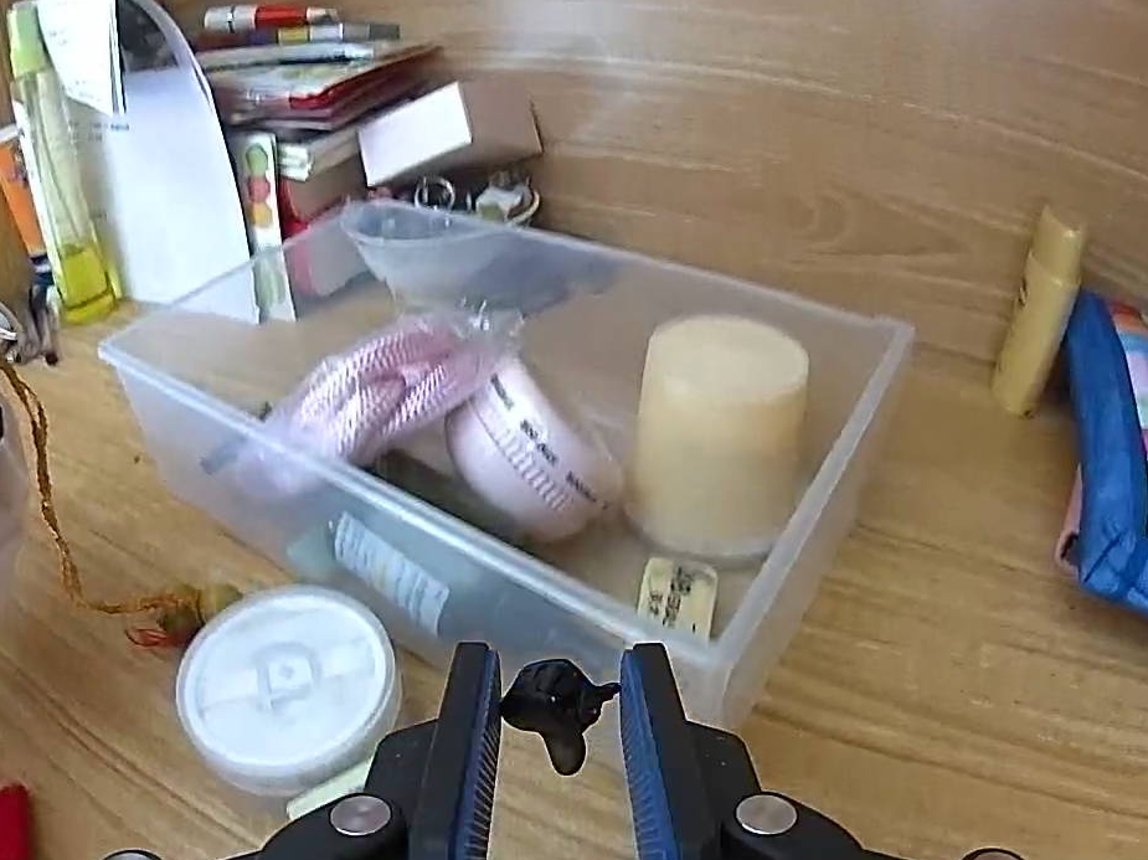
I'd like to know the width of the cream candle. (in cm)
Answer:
~5.4 cm
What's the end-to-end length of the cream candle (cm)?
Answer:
~8.2 cm
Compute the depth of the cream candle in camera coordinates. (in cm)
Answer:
~23.0 cm
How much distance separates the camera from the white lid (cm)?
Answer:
~19.8 cm
